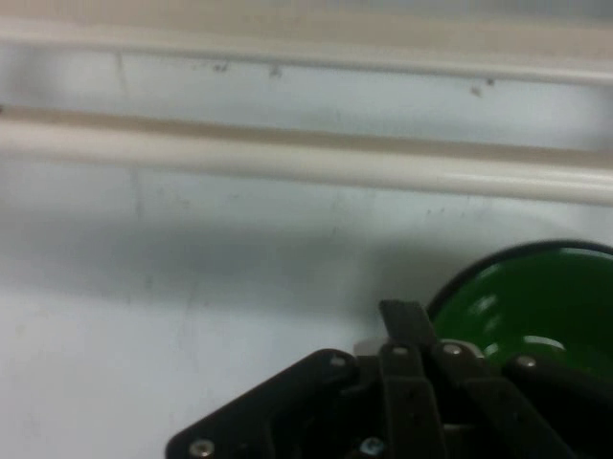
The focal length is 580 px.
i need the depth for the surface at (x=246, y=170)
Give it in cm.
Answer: approx. 23.4 centimeters
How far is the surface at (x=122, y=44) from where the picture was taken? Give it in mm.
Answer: approx. 210 millimeters
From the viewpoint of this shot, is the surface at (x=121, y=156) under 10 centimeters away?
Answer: no
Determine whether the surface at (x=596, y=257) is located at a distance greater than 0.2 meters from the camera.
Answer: yes
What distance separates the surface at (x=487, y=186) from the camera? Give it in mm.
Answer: approx. 223 millimeters
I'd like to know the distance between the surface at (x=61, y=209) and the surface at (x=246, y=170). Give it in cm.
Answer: approx. 17.4 centimeters
